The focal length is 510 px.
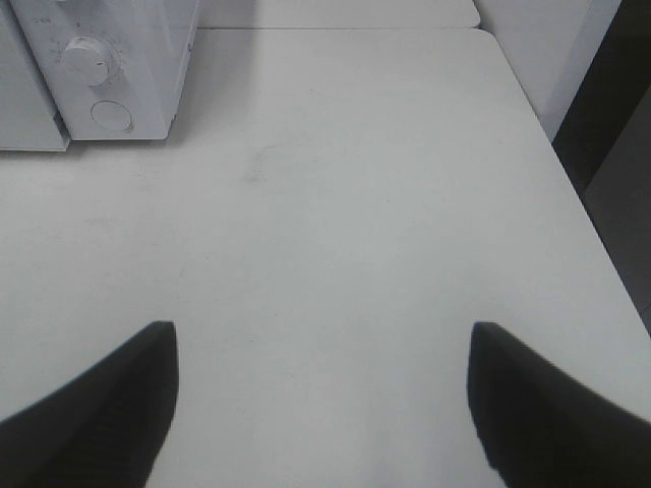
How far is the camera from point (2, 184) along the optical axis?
0.48m

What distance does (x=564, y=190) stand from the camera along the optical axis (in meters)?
0.49

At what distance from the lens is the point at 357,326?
389mm

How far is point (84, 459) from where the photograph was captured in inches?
2.89

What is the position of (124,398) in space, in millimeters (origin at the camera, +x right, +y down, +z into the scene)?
(-35, 30, 88)

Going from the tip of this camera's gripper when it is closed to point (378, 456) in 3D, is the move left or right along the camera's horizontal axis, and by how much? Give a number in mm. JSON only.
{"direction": "right", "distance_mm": 34}

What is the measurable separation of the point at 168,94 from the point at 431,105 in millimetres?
288

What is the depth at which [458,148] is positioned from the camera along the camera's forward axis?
53.3cm

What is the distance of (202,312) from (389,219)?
18.4 cm

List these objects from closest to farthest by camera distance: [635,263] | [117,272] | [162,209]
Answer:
[117,272]
[162,209]
[635,263]

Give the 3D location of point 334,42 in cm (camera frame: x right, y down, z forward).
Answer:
(1.1, -23.9, 66.6)

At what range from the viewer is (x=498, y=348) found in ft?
0.34

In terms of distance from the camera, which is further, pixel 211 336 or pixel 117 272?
pixel 117 272

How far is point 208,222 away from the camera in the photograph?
1.499 feet

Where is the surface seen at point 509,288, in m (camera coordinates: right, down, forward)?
(0.150, 0.052, 0.416)

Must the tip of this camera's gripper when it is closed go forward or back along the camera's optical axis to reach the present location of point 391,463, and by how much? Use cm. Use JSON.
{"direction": "forward", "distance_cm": 20.5}

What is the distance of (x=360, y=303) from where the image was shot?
0.40 metres

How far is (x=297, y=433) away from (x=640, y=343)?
0.27m

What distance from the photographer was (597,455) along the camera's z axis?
0.07 metres

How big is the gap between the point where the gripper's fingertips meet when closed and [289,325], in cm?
27.4

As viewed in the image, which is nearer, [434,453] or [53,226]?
[434,453]

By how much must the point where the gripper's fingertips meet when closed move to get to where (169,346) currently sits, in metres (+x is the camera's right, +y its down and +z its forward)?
(-0.034, -0.005, -0.010)

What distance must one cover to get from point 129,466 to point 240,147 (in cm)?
45.4

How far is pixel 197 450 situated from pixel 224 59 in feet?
1.53

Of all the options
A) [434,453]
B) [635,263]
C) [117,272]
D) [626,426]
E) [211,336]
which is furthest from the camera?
[635,263]

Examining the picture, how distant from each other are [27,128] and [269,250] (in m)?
0.27

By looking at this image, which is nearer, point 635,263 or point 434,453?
point 434,453
